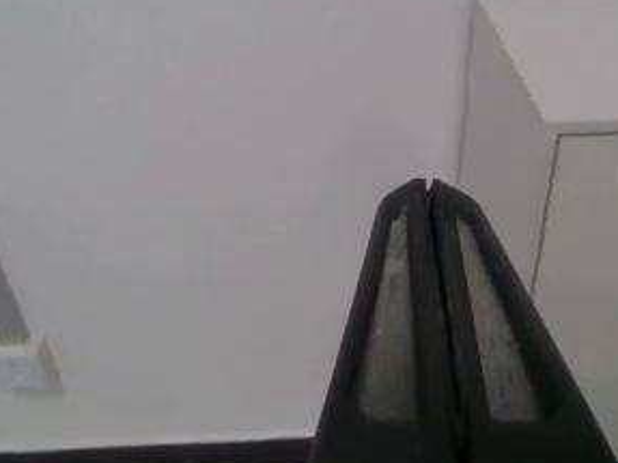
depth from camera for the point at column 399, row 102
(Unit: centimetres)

Roughly 86.9 centimetres.

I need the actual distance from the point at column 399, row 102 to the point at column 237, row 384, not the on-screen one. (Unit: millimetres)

Roughly 571 millimetres.

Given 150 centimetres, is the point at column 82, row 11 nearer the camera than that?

yes

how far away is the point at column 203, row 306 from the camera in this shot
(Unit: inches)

Its depth is about 42.6 inches.

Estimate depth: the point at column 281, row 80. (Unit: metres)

It's 0.860 metres away.

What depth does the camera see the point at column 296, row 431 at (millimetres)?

1248 millimetres or so.

